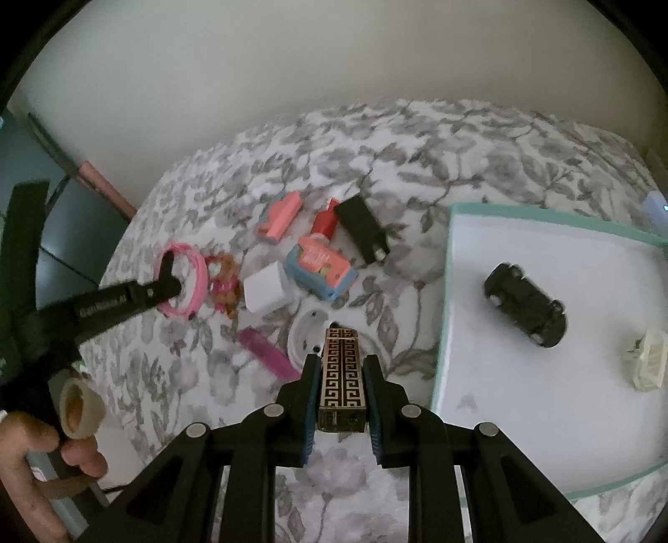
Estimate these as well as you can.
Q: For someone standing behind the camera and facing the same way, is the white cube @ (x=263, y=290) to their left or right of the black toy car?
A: left
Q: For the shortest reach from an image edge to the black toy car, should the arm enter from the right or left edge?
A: right
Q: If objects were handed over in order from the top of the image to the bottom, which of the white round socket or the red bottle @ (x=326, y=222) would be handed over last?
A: the white round socket
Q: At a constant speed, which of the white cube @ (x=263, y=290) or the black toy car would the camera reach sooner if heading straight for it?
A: the black toy car
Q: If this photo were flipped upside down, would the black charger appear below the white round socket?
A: yes
